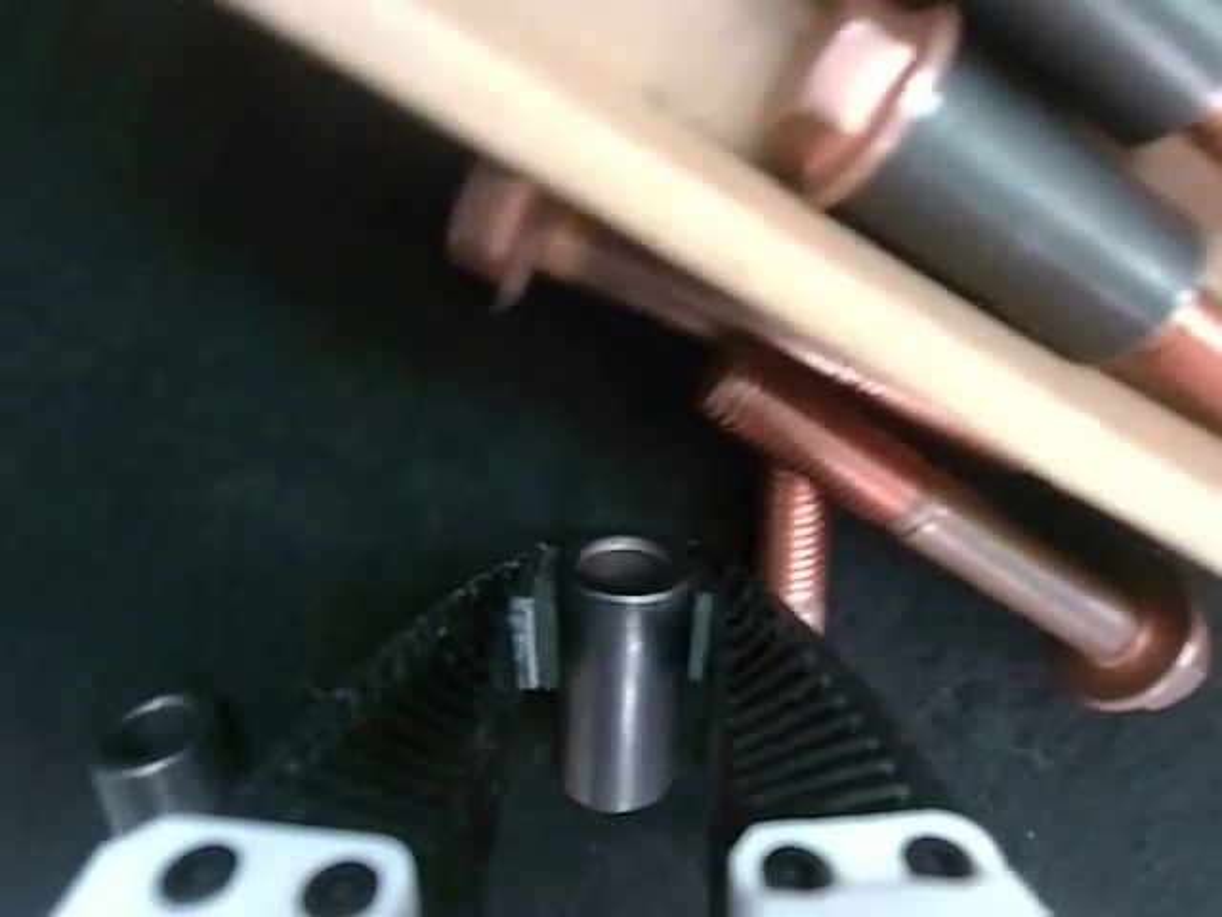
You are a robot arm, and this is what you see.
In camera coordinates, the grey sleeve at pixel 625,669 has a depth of 112 mm.
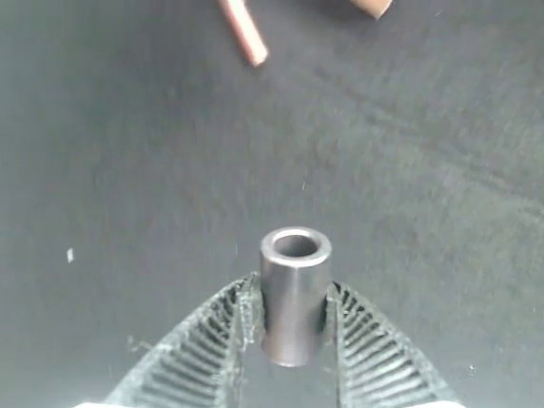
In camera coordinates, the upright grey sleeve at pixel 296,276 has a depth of 115 mm.
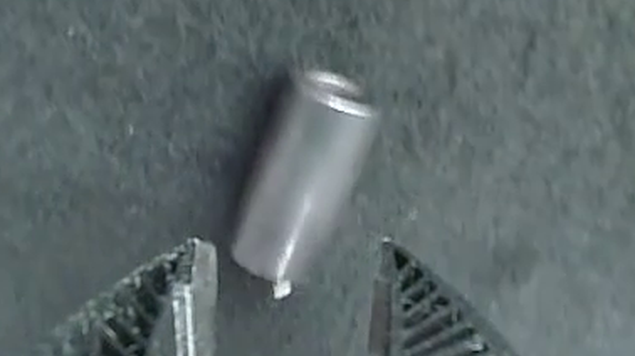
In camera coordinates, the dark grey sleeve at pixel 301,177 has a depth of 137 mm.
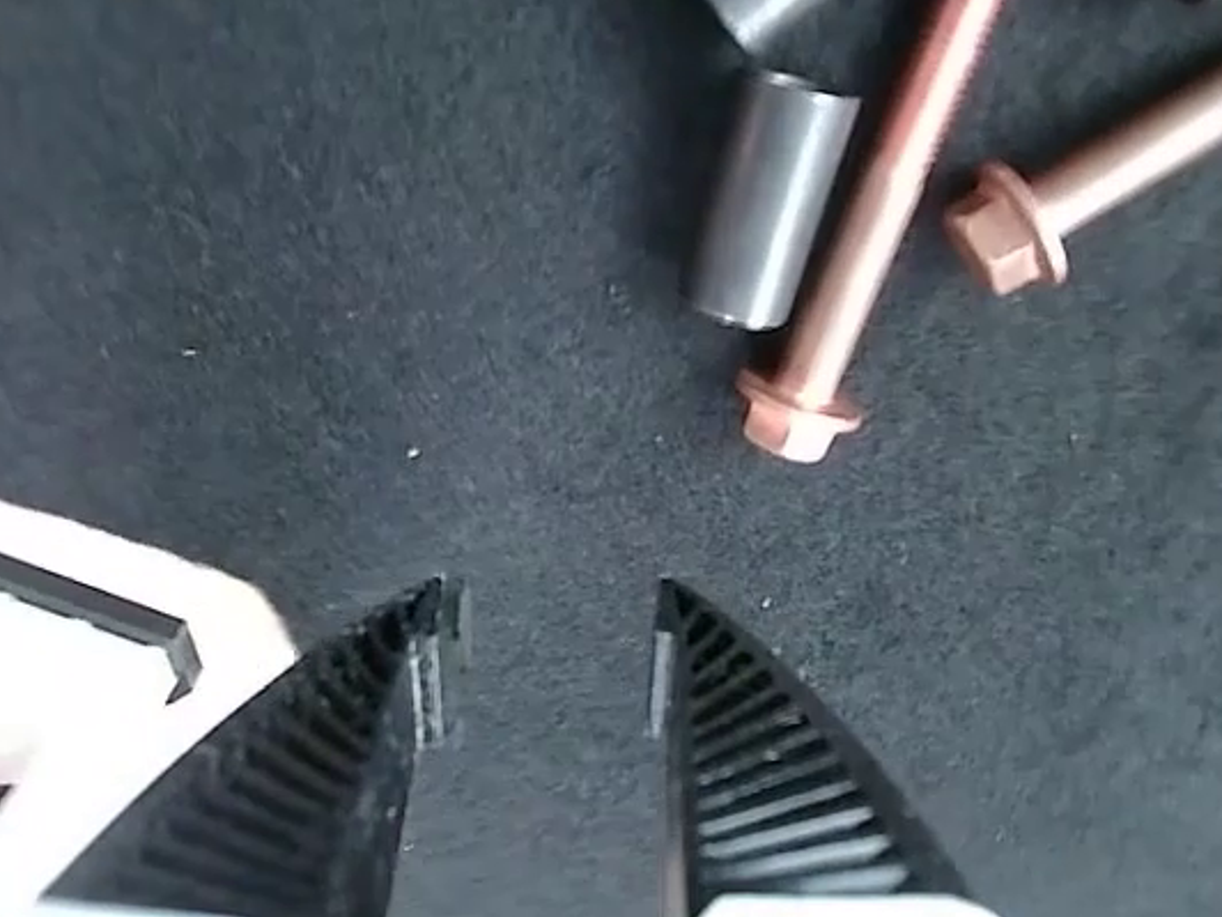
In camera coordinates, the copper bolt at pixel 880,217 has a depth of 173 mm.
